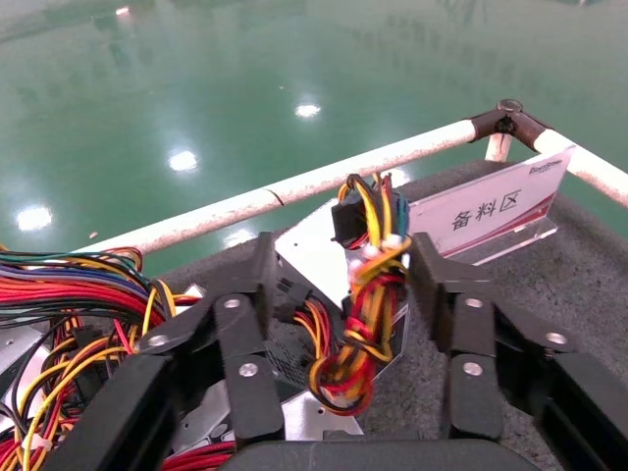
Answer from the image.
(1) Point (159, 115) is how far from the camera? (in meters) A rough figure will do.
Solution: 2.18m
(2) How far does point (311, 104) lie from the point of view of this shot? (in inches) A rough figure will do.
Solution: 86in
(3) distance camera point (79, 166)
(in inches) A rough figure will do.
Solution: 75in
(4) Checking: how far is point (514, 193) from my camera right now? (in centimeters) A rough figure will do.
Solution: 42cm
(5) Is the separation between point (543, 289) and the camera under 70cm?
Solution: Yes
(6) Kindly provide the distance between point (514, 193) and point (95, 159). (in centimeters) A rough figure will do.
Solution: 195cm
